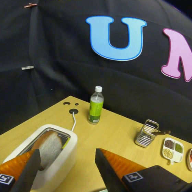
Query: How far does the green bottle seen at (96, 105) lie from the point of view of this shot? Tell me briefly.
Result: The depth of the green bottle seen at (96, 105) is 510 millimeters.
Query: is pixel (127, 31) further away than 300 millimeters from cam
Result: yep
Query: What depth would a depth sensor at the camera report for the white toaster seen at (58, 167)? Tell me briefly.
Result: From the viewpoint of this photo, the white toaster seen at (58, 167) is 180 millimeters away.
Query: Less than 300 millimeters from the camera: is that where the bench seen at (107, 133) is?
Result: nope
